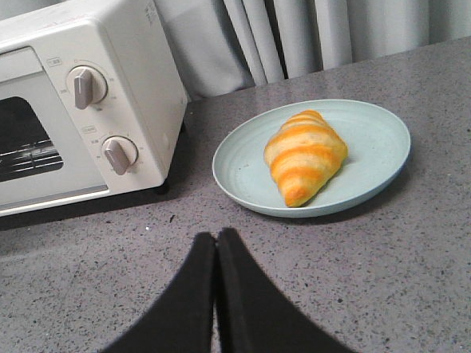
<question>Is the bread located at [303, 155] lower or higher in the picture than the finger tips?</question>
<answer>In the picture, the bread located at [303, 155] appears higher than the finger tips.</answer>
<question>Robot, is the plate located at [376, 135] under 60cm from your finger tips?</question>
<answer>Yes</answer>
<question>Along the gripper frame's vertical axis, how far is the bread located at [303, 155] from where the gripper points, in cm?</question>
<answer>Move the gripper 6.1cm down.</answer>
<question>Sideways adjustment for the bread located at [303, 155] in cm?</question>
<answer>From here, 8.3cm right.</answer>
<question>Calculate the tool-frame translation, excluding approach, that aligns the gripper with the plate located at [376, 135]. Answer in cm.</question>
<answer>Move 17.1cm right and 5.8cm down.</answer>
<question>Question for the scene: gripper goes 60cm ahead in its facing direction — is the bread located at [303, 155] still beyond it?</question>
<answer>No</answer>
